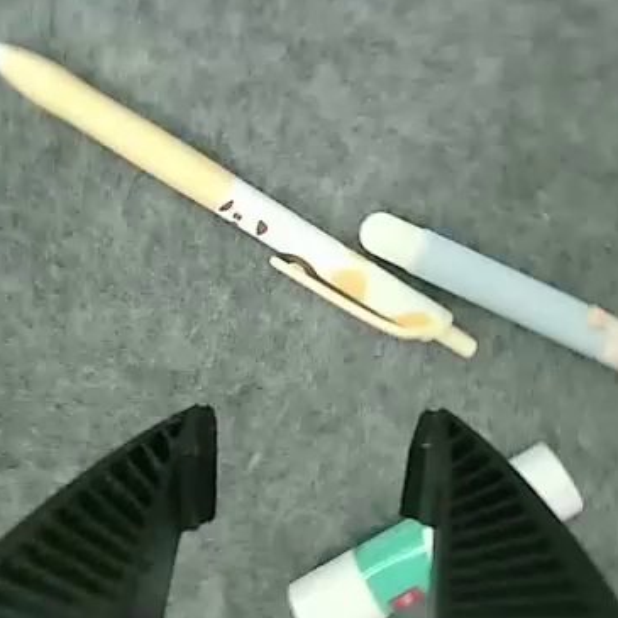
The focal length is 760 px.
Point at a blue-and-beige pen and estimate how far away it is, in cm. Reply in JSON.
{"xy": [568, 317], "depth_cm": 20.1}
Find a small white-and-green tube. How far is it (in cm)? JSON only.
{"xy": [390, 571], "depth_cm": 20.3}
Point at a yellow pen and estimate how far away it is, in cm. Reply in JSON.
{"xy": [214, 190], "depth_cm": 19.2}
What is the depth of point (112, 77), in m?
0.20
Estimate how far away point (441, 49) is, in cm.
20.0
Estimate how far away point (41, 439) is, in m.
0.21
